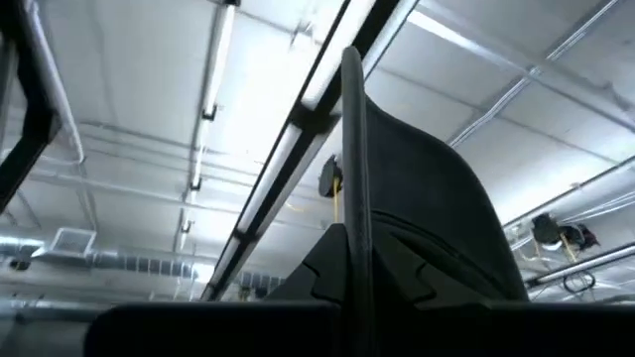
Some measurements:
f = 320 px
Give me the range from the camera to the point at (258, 124). A rough figure will do. Answer: About 255 centimetres.
The point at (139, 174) is how far from the camera? A rough figure will do. Answer: About 294 centimetres.
If I'm looking through this camera, how far away is the point at (71, 333)? A rough figure will do. Answer: About 452 centimetres.
Is the distance from the camera to the point at (462, 71) smaller than the distance from the camera to the point at (381, 37)? Answer: No.
